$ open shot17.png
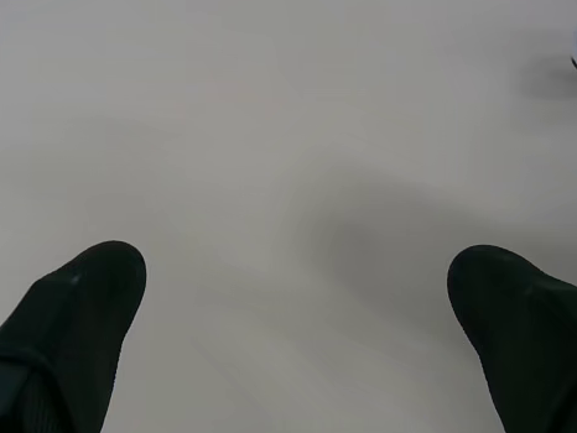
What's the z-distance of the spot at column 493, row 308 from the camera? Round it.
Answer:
Roughly 9 centimeters from the viewpoint.
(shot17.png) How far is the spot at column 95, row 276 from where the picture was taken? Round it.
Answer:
The depth is 8 centimeters.
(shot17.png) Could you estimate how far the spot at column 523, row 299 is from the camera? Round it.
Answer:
It's 8 centimeters away.
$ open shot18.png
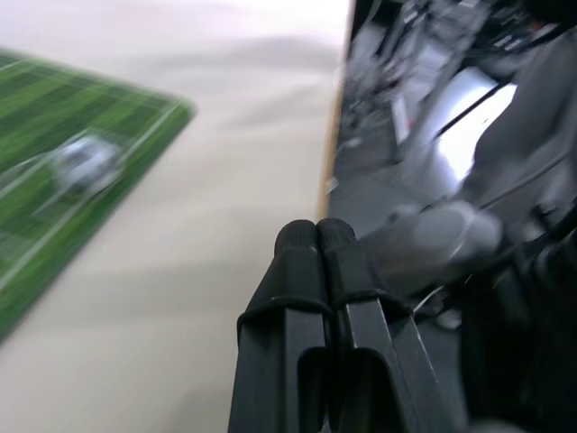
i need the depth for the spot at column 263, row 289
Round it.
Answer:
Estimated at 7 centimeters.
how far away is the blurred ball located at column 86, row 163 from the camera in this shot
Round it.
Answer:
Roughly 15 centimeters from the viewpoint.
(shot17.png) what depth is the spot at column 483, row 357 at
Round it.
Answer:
Around 9 centimeters.
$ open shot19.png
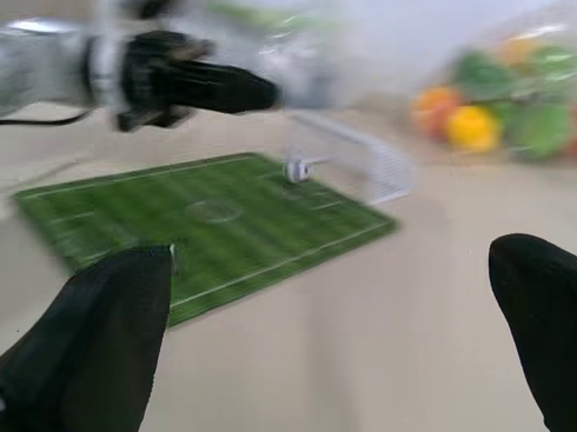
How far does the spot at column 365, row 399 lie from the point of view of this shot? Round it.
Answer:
It's about 21 centimeters away.
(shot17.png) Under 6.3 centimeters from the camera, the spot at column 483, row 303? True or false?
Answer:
false
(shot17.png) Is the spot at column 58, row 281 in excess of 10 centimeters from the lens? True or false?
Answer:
false
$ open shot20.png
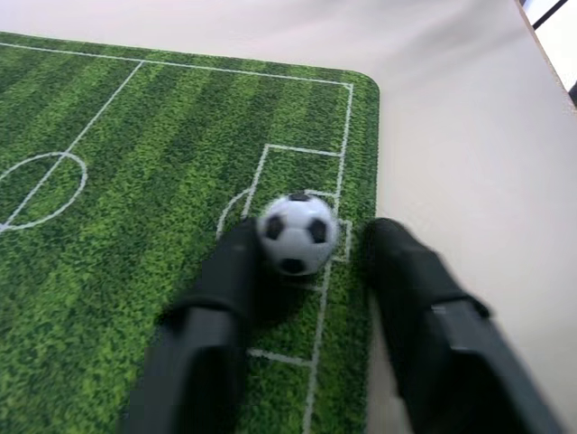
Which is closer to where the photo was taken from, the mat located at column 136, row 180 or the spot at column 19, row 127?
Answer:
The mat located at column 136, row 180.
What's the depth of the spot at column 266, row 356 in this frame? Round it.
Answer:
About 8 centimeters from the camera.
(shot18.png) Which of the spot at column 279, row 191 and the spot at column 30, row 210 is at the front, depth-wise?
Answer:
the spot at column 30, row 210
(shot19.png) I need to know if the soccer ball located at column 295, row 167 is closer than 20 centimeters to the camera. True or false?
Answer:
false
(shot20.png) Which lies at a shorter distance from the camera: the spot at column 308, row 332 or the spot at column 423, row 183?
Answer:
It looks like the spot at column 308, row 332 is nearer.
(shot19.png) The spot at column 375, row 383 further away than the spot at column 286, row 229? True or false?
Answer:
false
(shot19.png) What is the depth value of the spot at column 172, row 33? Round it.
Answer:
Maybe 35 centimeters.
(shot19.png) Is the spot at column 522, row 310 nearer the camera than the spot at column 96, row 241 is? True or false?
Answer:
true
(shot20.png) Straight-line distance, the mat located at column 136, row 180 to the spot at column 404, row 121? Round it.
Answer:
Looks like 11 centimeters.
